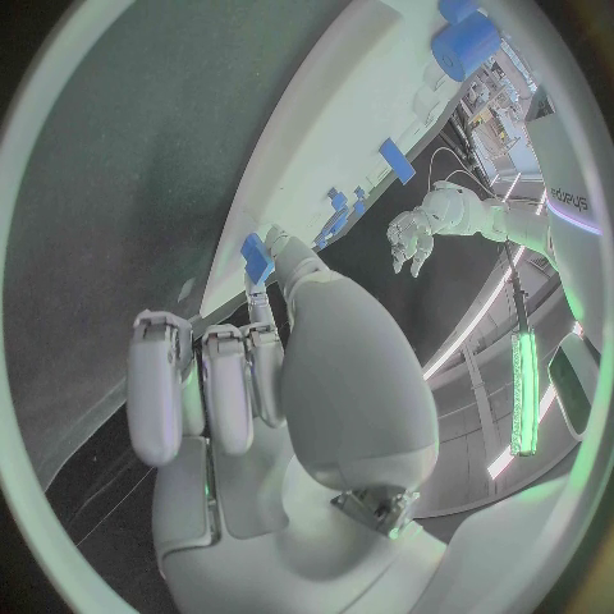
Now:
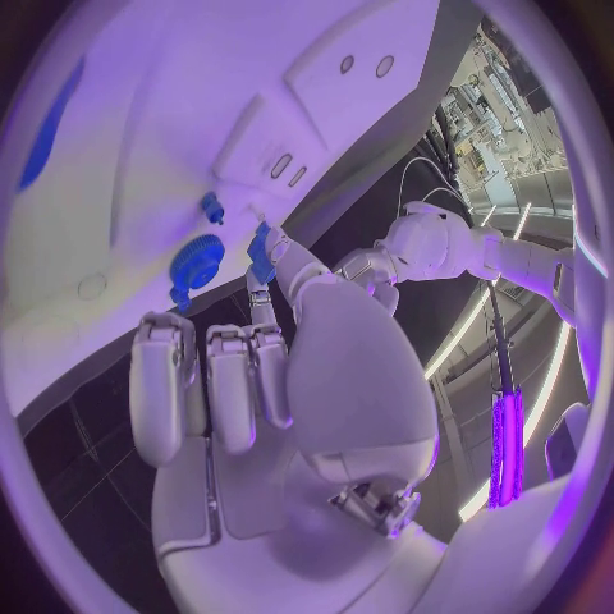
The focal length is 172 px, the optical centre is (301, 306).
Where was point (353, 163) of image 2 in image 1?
hidden
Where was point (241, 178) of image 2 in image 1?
[368, 181]
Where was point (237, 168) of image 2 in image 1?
[370, 177]
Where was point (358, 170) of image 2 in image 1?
hidden
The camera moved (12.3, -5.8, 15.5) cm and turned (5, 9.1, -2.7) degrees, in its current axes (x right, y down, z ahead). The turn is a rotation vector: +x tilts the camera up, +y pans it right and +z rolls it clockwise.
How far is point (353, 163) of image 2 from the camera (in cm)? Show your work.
Match in image 1: hidden, so can't triangulate
Estimated depth: about 25.1 cm
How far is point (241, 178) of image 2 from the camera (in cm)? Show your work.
Match in image 1: (368, 181)
Lens distortion: too large to triangulate
Estimated depth: about 11.3 cm
